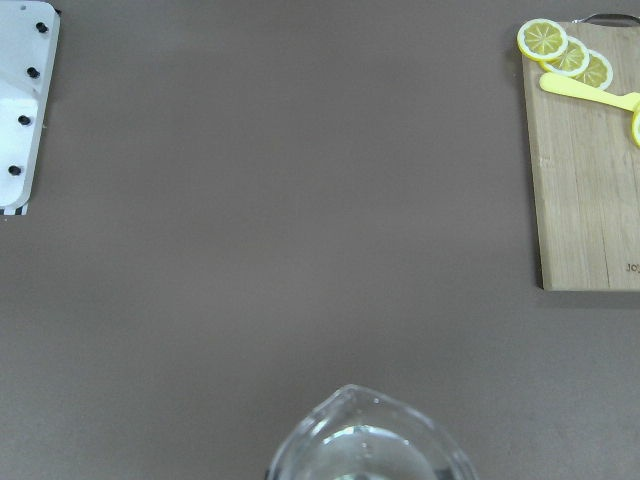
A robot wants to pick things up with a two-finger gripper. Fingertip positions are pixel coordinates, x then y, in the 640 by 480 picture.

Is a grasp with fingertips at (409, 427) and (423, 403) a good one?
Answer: Yes

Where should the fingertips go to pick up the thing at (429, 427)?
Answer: [[411, 429], [428, 405]]

